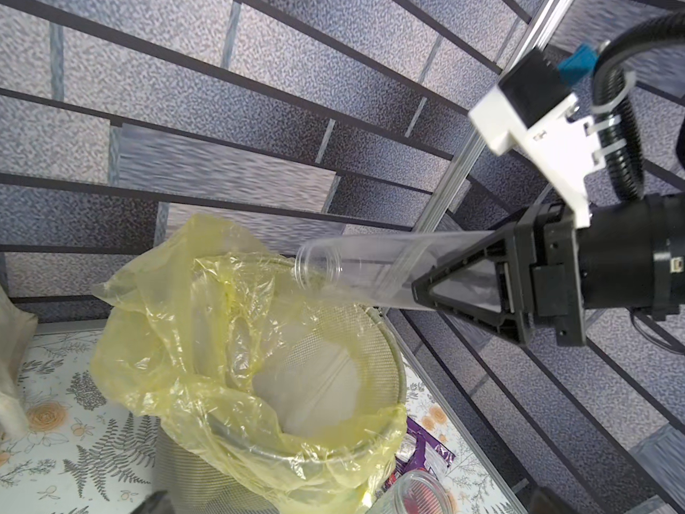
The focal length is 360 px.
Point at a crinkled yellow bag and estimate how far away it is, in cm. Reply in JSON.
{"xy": [208, 321], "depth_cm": 32.6}
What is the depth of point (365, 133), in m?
0.641
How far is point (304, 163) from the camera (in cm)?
61.6
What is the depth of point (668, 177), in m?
0.538
